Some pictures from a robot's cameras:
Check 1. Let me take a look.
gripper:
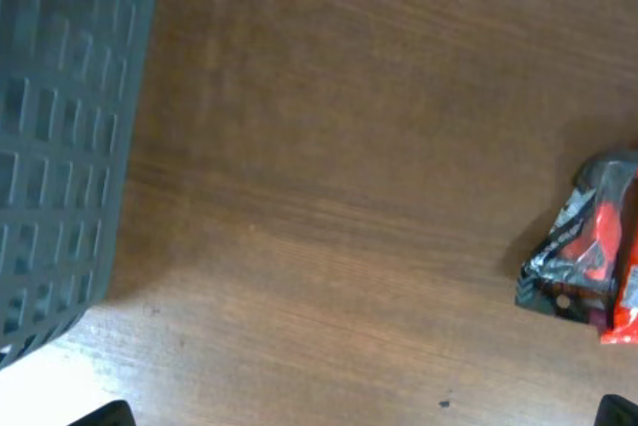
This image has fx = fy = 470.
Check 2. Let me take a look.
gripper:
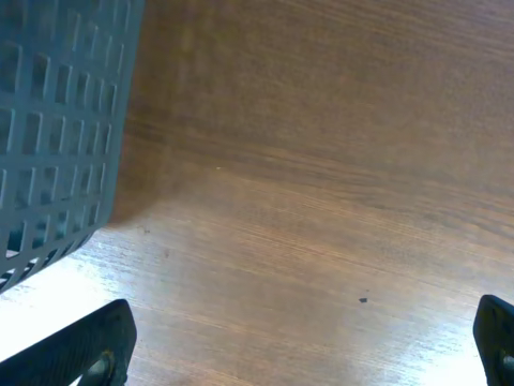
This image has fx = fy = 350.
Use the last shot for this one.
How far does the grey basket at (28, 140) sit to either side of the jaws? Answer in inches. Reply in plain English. About 7.1 inches left, I think.
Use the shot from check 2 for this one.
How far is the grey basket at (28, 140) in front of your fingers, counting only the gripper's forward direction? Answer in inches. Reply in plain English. 5.6 inches or so.
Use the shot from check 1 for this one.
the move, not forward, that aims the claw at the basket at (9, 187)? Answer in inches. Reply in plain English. Move the gripper 7.2 inches left and 0.1 inches up.
